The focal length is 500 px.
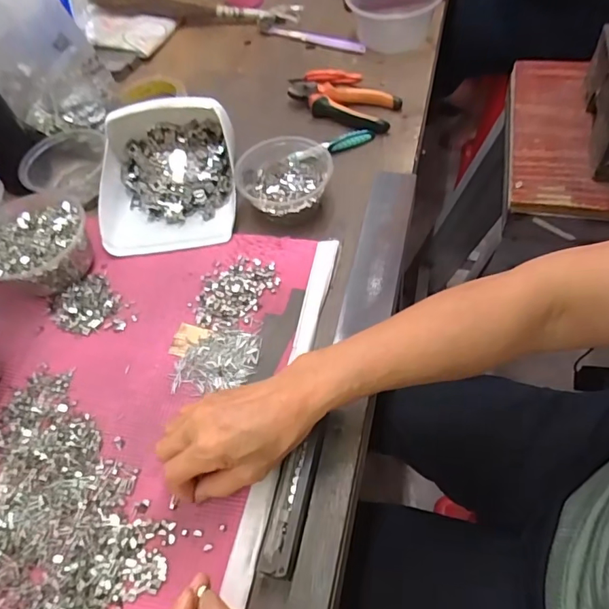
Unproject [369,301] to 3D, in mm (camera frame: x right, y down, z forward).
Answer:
(66, -2, 497)

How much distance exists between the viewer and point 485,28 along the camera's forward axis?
4.048 feet

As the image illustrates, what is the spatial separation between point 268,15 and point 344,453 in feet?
2.37

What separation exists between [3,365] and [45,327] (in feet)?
0.17

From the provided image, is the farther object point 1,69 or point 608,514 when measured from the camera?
point 1,69

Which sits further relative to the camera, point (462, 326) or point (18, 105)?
point (18, 105)

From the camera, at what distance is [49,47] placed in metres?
0.63

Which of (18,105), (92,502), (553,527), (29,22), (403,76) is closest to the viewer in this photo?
(92,502)

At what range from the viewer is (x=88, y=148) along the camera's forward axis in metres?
0.67

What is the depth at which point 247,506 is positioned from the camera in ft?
1.27

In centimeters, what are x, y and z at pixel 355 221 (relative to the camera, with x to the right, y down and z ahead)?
(5.8, -9.1, 55.6)

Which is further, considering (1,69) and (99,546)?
(1,69)

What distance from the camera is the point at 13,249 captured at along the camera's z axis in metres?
0.51

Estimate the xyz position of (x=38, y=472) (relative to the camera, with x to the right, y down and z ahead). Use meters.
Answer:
(-0.225, 0.143, 0.422)

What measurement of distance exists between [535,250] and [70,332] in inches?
22.38

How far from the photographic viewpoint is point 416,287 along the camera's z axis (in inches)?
48.48

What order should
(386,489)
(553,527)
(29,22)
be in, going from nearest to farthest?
(553,527)
(29,22)
(386,489)

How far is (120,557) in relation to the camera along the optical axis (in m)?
0.38

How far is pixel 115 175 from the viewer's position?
602 mm

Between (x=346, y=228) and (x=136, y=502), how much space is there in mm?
343

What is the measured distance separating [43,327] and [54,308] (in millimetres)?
23

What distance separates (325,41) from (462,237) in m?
0.51

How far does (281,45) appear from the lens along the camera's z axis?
79.7cm
